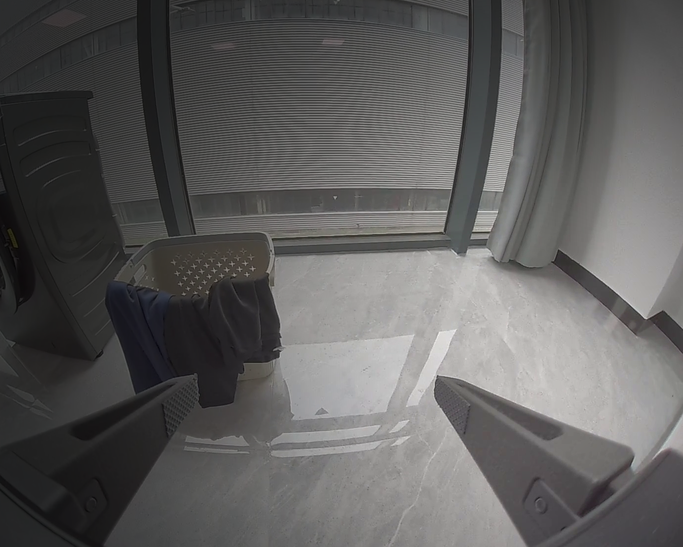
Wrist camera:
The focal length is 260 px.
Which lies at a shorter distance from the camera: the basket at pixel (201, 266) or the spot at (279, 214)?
basket at pixel (201, 266)
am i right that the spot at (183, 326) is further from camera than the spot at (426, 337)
No
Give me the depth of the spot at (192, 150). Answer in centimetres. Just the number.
100.4
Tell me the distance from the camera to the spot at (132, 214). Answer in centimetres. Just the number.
108.1
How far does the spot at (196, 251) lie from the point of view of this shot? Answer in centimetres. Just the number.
67.9
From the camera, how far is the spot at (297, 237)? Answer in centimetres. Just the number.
135.9
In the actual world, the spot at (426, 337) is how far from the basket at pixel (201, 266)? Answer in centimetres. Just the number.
77.7
